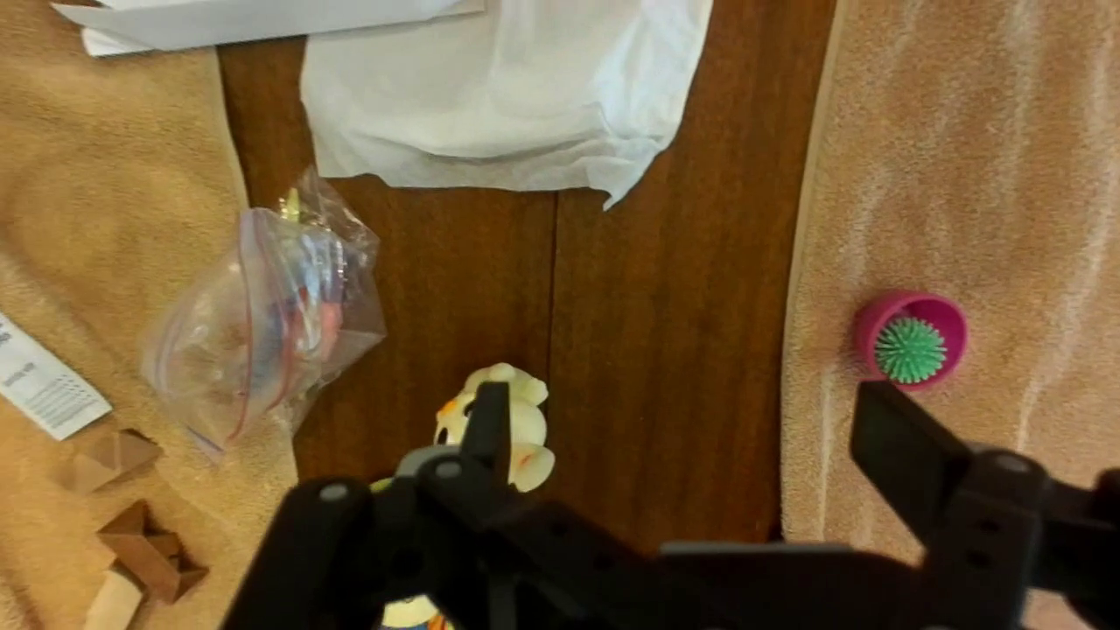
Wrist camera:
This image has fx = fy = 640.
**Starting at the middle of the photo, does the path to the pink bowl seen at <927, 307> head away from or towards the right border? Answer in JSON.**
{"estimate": "towards"}

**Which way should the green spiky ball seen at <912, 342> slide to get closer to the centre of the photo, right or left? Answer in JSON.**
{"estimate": "left"}

